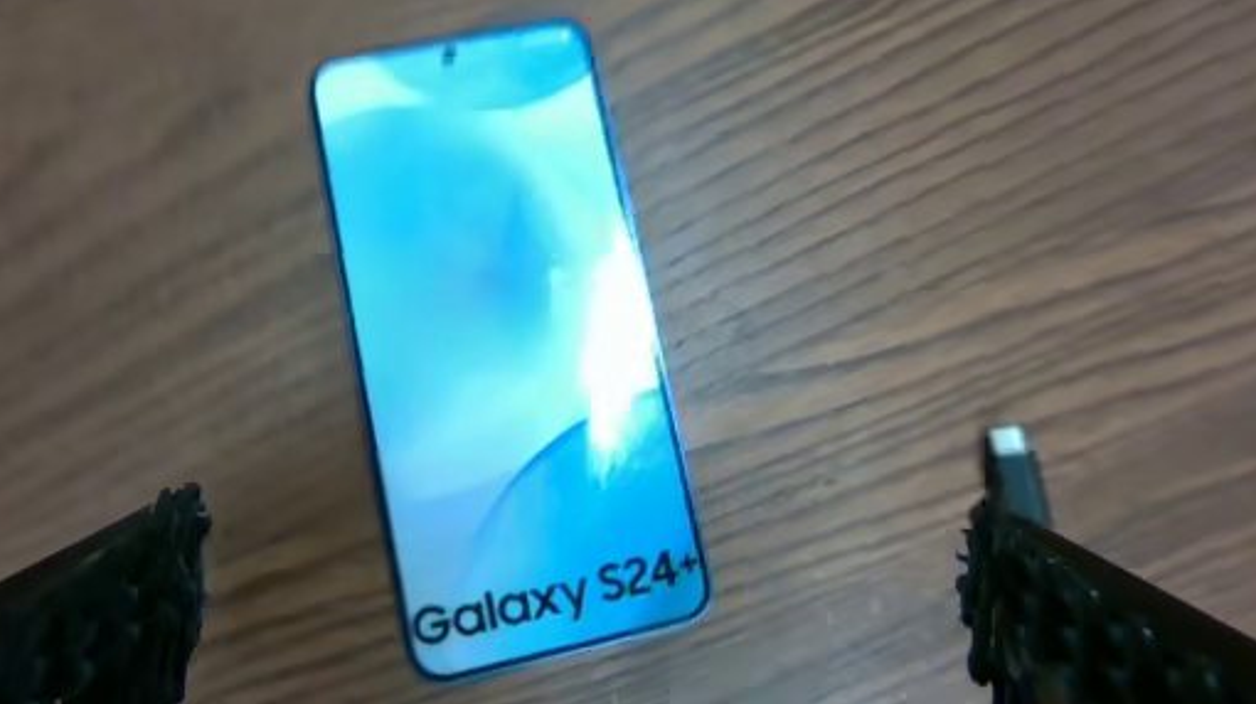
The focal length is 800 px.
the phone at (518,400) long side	15.7 cm
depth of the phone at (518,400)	20.0 cm
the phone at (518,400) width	7.5 cm
